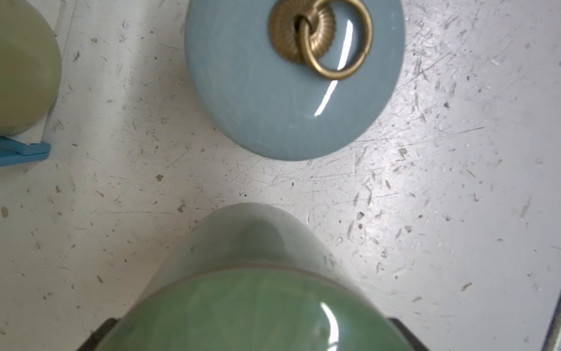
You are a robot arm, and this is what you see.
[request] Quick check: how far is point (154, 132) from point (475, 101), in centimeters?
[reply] about 20.8cm
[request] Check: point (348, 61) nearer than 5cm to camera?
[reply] no
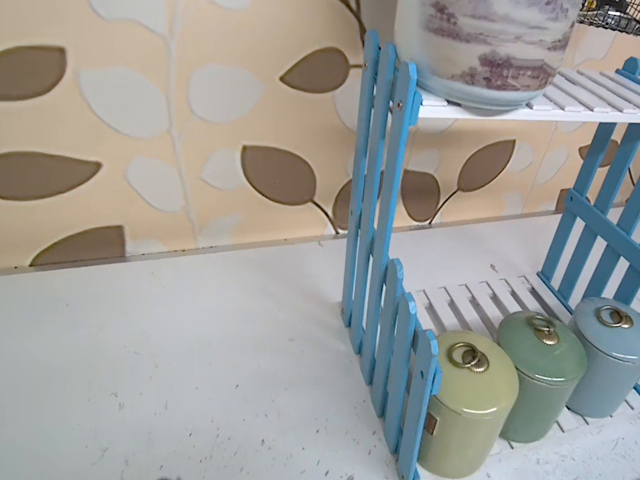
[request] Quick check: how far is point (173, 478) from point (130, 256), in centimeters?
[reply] about 30.9cm
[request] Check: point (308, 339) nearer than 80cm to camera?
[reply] yes
